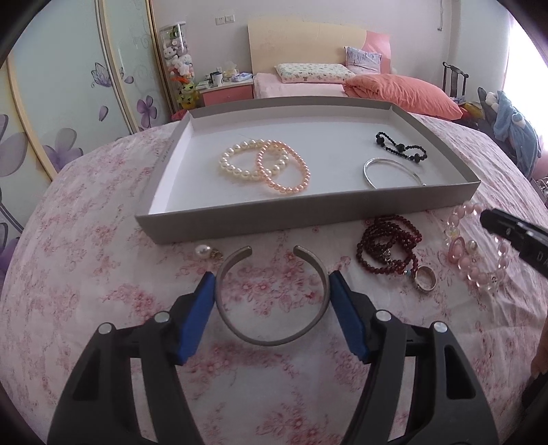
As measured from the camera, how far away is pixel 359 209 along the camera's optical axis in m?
0.145

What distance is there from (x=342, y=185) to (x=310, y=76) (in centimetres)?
165.0

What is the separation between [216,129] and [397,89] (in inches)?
43.90

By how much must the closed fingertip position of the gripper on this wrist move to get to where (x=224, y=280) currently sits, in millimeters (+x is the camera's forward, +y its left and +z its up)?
(4, 32, -3)

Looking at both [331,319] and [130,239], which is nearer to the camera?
[331,319]

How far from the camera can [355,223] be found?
157 millimetres

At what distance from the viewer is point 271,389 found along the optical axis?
0.293 ft

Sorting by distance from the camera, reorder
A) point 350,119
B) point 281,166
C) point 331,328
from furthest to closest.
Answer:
point 350,119, point 281,166, point 331,328

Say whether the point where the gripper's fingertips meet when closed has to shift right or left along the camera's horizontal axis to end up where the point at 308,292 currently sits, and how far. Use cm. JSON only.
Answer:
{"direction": "right", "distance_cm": 2.3}

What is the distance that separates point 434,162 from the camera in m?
0.206

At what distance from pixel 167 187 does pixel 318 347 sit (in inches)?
7.36

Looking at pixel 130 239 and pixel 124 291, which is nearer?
pixel 124 291

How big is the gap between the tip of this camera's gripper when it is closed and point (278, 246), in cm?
2.6

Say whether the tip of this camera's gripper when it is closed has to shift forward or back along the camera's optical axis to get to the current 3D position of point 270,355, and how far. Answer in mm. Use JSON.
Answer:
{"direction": "back", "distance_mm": 28}

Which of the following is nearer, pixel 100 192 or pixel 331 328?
pixel 331 328

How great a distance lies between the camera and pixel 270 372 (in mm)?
96

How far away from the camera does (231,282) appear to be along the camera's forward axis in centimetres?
13.3

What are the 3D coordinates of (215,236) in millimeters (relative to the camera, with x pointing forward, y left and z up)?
(152, 43, -9)

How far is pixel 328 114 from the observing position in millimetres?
279

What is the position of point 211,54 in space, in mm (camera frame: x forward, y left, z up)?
(1461, 590, 1610)

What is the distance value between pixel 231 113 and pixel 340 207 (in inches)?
8.66

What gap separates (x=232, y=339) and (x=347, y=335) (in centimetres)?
6.7

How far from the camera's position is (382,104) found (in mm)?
270

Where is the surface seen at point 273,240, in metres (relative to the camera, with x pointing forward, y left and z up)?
(0.153, 0.000, -0.012)

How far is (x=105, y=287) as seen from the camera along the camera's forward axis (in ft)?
0.422

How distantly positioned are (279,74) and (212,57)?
711mm

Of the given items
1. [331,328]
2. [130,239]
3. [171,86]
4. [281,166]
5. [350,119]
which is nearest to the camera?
[331,328]
